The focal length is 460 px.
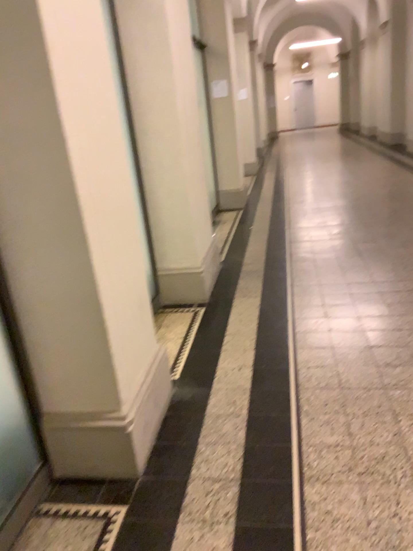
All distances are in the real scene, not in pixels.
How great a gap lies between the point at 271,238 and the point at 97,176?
3.39 metres

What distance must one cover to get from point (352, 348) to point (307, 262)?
1.58 meters

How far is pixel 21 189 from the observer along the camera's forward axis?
1.52 metres

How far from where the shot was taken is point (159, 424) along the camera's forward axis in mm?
2172

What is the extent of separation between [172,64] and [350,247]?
2394 millimetres

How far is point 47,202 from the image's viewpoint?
1.52 metres

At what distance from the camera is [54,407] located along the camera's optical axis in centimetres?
179

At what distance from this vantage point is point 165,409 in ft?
7.46

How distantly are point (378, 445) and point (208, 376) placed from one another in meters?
0.96

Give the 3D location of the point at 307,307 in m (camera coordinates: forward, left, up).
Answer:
(3.24, -0.72, -0.27)

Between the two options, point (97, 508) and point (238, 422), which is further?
point (238, 422)

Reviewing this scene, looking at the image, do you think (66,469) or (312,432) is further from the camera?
(312,432)

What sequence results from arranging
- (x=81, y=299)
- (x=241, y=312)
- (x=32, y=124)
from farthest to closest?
(x=241, y=312), (x=81, y=299), (x=32, y=124)

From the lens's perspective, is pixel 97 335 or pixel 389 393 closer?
pixel 97 335

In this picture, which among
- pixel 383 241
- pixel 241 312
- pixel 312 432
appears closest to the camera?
pixel 312 432

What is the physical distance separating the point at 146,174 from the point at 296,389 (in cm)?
179

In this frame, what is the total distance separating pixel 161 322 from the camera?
3.23m

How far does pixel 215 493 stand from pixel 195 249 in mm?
2167

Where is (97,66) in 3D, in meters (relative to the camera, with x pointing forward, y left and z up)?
(1.80, 0.43, 0.80)

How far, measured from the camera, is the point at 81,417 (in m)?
1.78

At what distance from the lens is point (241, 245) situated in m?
4.88

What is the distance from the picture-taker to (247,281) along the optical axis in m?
3.87

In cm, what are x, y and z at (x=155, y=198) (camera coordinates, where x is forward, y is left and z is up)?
(326, 36, 51)
